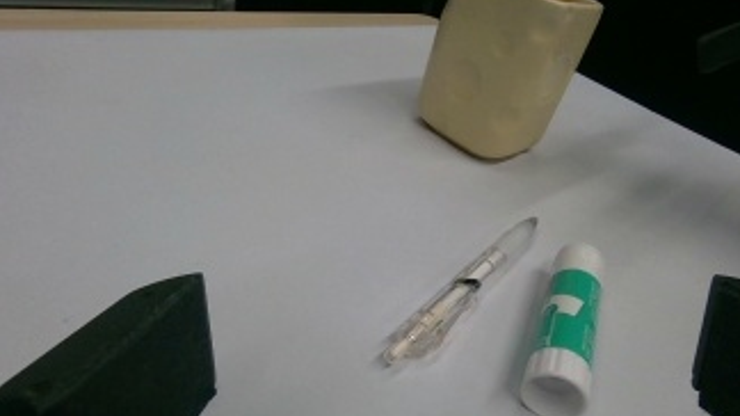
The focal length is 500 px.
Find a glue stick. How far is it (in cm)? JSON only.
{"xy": [556, 389], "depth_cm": 18.7}
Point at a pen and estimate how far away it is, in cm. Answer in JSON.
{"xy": [416, 339], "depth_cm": 20.1}
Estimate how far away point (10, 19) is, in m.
0.327
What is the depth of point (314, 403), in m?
0.176
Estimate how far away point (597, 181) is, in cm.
38.4
